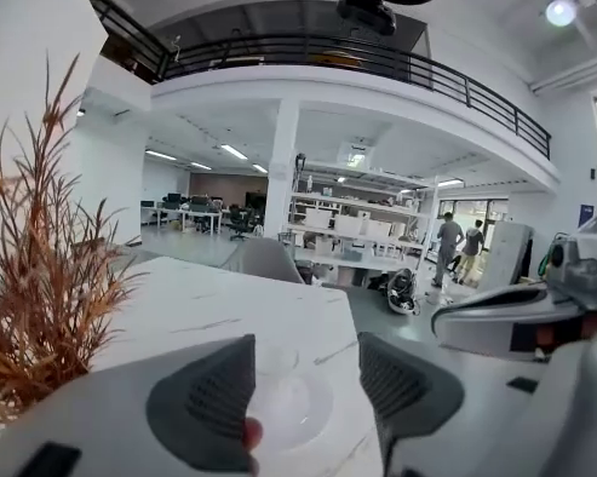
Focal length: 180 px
> Estimate how far from the lens pixel 331,248 is.
Approximately 2.64 m.
> Is pixel 287,84 nearer than 2.9 m to the camera or not? (Y/N)
Y.
> Any dish in view? (Y/N)
Y.
